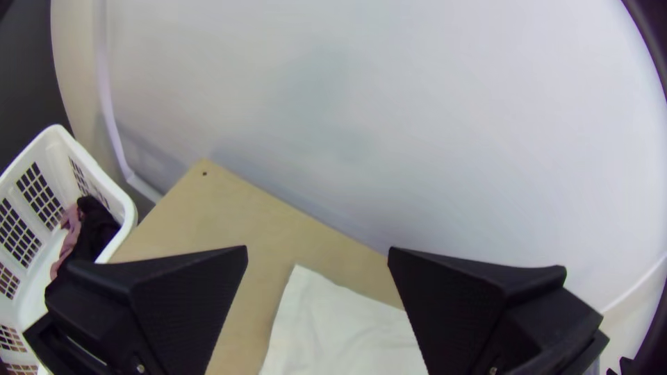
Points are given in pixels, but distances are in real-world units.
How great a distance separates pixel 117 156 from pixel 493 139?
0.93m

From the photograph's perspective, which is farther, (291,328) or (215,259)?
(291,328)

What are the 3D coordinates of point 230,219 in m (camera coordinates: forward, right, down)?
(0.309, -0.117, 0.037)

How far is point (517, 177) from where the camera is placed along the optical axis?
23.9cm

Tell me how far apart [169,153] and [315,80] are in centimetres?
39.3

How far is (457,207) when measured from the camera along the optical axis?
12.21 inches

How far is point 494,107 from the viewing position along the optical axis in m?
0.20

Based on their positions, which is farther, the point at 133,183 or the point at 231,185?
the point at 133,183

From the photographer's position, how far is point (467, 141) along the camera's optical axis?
243 millimetres

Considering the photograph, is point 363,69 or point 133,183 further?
point 133,183

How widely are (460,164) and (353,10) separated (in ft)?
0.74

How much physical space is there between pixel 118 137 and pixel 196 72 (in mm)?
457

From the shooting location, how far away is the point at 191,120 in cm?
37.4

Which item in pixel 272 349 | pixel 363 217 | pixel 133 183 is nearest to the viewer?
pixel 272 349

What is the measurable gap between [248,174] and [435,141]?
0.31 metres

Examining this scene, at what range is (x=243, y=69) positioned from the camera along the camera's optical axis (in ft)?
0.92

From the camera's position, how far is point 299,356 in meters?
0.23

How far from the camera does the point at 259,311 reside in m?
0.25

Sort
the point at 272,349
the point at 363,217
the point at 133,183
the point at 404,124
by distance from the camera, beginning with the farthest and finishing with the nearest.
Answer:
the point at 133,183 → the point at 363,217 → the point at 404,124 → the point at 272,349

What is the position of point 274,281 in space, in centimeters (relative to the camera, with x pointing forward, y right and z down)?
(27.8, -5.2, 11.0)

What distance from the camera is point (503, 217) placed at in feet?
0.94

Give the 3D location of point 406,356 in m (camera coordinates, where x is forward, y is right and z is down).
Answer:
(0.258, 0.124, 0.228)

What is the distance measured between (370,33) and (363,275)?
1.002 ft
